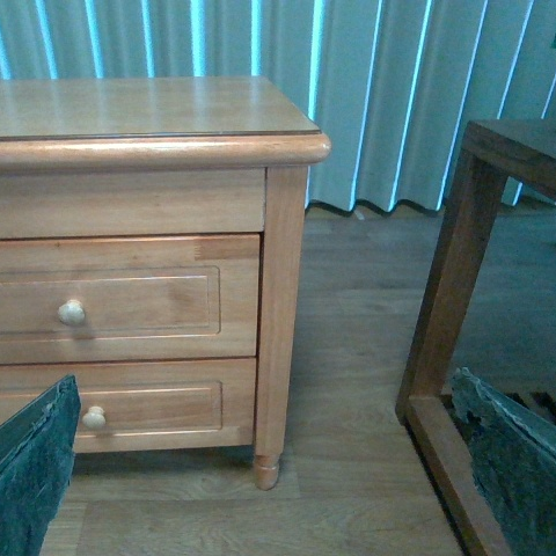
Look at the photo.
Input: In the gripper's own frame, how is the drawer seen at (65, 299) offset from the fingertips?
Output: Left: 166 mm, down: 174 mm and forward: 314 mm
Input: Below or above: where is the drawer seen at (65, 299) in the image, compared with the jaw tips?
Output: Above
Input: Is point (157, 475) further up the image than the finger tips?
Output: No
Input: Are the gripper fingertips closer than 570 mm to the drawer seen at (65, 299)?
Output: Yes
